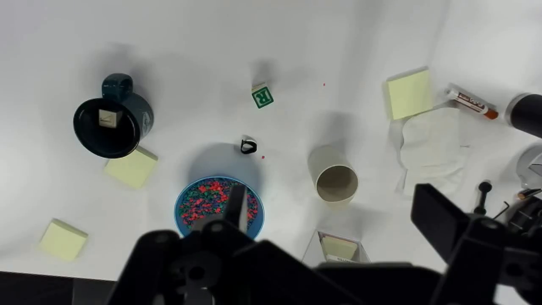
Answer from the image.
[request] Imagine looking back at the camera from the far side of the scene. Would the green-lettered block at <262, 98> be on your right or left compared to the black cup at <110, 142>?
[reply] left
[request] A crop window is centered on the black cup at <110, 142>. To re-center it on the green-lettered block at <262, 98>, which way should it slide, left or right?
[reply] right
